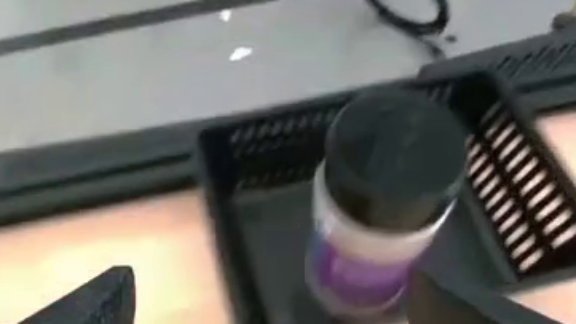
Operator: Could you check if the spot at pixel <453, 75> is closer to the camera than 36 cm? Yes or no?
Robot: yes
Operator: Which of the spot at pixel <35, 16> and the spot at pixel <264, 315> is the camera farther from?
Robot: the spot at pixel <35, 16>
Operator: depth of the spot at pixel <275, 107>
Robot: about 25.1 cm
